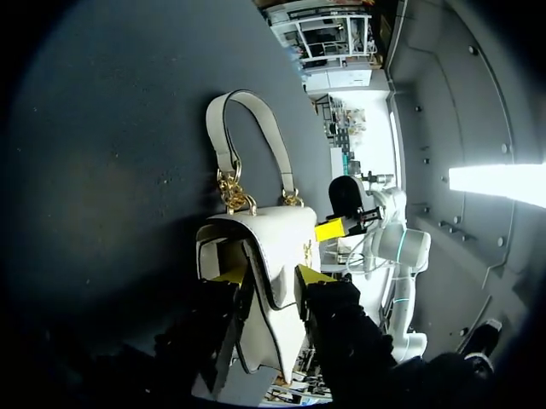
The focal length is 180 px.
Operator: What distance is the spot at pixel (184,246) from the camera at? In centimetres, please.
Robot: Close to 10.4 cm.
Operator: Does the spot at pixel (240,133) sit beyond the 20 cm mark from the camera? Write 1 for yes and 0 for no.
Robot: 0
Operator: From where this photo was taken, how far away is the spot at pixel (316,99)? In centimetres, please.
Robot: Roughly 483.2 cm from the viewpoint.
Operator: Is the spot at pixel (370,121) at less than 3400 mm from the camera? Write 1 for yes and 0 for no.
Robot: 0
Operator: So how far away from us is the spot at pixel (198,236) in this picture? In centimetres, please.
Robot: Looks like 10.3 cm.
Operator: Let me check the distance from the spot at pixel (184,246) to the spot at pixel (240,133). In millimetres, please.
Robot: 118 mm or so.
